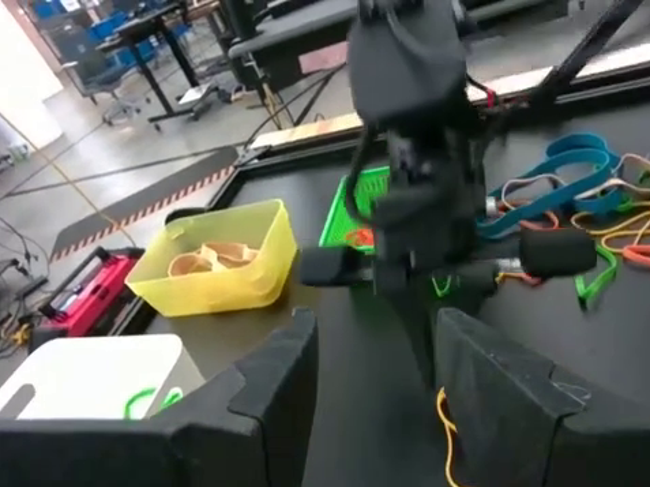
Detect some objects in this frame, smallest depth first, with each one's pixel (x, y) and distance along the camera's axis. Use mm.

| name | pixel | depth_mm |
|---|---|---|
| blue rubber band | [571, 149] | 517 |
| yellow plastic bin | [265, 227] | 567 |
| black desk | [131, 33] | 4078 |
| office chair | [94, 72] | 4816 |

